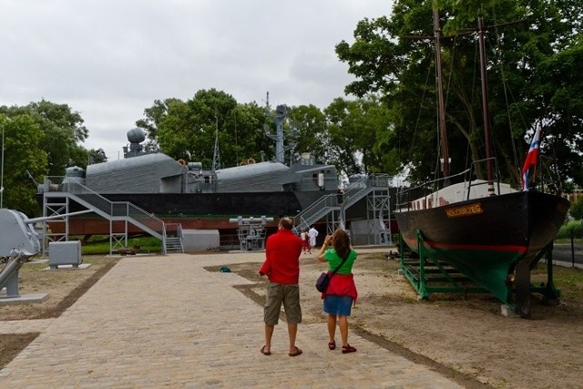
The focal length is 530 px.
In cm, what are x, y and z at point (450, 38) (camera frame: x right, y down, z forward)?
(680, -667, 2286)

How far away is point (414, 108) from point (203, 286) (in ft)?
54.9

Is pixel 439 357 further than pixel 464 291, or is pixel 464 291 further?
pixel 464 291

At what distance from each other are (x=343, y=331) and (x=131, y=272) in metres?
13.8

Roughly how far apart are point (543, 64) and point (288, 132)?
31538 millimetres

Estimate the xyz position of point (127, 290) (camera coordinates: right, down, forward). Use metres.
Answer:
(-4.26, 2.48, 13.84)

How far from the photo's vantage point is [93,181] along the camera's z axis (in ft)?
115

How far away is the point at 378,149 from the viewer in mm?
31562

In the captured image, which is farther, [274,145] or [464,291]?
[274,145]

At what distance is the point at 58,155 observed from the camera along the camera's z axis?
184ft

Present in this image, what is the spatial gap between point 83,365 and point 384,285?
950 centimetres

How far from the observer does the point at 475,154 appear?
23.2 metres

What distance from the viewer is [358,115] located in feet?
188

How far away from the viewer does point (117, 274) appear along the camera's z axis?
18.4m

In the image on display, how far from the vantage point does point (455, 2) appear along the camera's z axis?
31.4ft

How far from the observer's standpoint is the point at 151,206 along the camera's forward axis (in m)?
34.7

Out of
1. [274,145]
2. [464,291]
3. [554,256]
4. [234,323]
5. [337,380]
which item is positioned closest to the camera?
[337,380]

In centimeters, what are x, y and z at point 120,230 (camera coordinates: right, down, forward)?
(-1073, 229, 3356)

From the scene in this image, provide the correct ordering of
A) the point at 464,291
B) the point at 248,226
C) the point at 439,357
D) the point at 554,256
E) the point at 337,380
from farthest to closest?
the point at 248,226, the point at 554,256, the point at 464,291, the point at 439,357, the point at 337,380

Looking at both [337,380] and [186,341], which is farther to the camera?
[186,341]

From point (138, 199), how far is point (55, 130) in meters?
25.7

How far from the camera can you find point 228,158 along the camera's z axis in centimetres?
5044

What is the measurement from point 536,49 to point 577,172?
5.41 meters
